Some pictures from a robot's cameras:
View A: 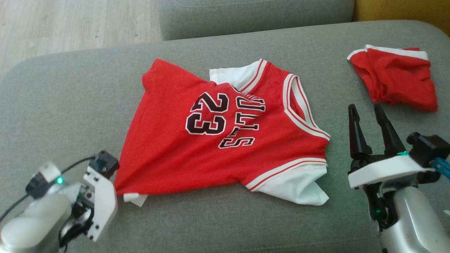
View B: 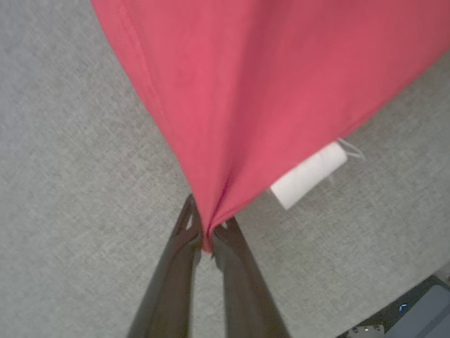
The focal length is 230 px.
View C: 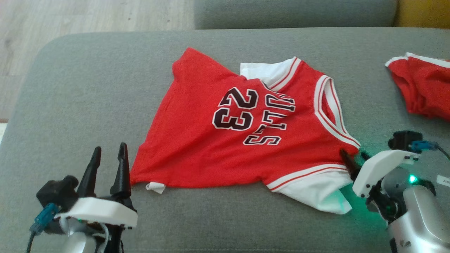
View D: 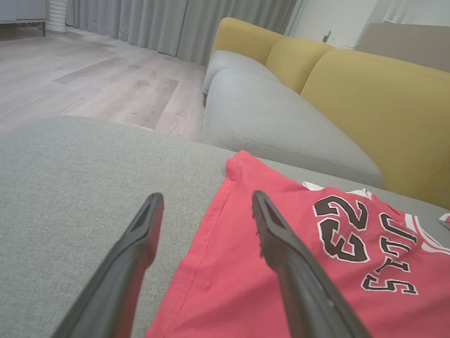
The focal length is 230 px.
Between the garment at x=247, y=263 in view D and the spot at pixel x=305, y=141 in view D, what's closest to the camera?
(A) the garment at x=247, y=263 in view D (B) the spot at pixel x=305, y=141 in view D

(A)

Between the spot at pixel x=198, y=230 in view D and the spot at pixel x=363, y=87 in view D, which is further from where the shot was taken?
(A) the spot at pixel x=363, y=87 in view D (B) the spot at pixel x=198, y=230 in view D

(A)

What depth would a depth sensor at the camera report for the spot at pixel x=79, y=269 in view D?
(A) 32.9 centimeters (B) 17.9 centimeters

(B)

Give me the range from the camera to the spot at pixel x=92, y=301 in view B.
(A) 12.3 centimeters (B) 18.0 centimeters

(A)

